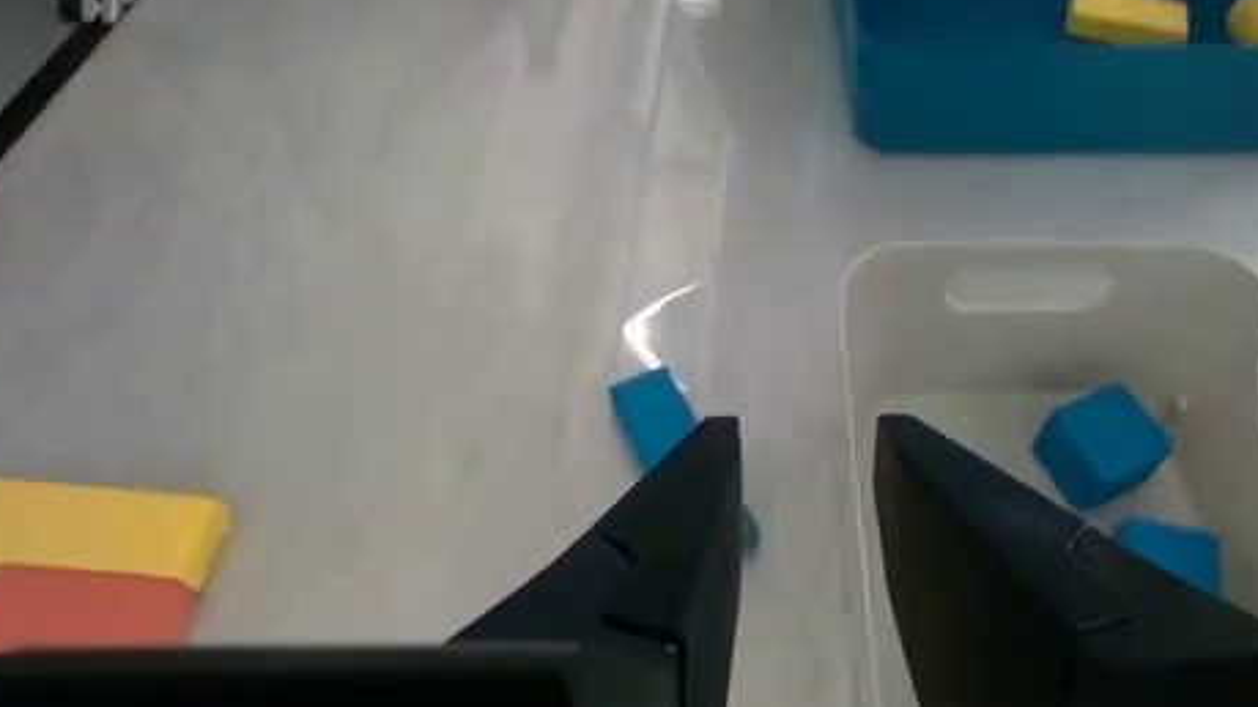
Operator: i wonder if the blue block at (1105, 445) is wider than 60 mm
Return a boolean.
Robot: False
